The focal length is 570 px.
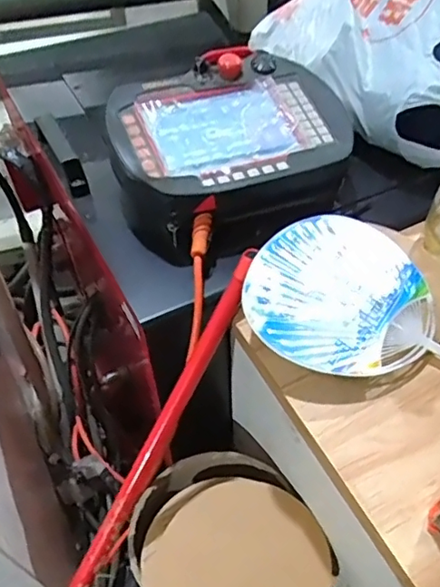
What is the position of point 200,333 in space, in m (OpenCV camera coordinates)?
(-0.021, 0.045, 0.635)

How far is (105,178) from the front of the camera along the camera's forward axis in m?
0.77

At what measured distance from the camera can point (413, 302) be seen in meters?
0.60

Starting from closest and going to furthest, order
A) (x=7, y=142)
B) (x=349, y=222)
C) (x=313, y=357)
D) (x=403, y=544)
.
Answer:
(x=403, y=544), (x=313, y=357), (x=349, y=222), (x=7, y=142)

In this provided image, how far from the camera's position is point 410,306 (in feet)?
1.98

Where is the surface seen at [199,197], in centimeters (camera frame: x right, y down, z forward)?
(-2.1, -10.3, 63.7)

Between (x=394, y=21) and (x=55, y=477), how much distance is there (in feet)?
2.75

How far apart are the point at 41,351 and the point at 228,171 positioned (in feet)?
1.62

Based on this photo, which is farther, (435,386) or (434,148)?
(434,148)

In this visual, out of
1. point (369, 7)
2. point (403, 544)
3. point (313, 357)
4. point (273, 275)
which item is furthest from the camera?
point (369, 7)

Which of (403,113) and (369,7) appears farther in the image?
(369,7)

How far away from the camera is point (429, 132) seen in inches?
27.45

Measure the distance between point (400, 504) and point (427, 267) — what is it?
28.2 centimetres

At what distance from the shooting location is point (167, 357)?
2.090 ft

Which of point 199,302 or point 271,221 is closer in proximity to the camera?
point 199,302

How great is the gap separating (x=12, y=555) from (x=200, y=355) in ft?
0.93

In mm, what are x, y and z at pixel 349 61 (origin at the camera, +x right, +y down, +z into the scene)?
(168, -295, 753)

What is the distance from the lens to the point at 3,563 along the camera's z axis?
0.57m

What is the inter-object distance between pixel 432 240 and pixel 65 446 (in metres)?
0.66

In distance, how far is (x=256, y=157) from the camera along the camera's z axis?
0.68 metres

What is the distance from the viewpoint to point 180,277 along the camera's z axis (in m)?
0.70

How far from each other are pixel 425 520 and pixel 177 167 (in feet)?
1.48

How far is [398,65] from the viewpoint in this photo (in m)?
0.72
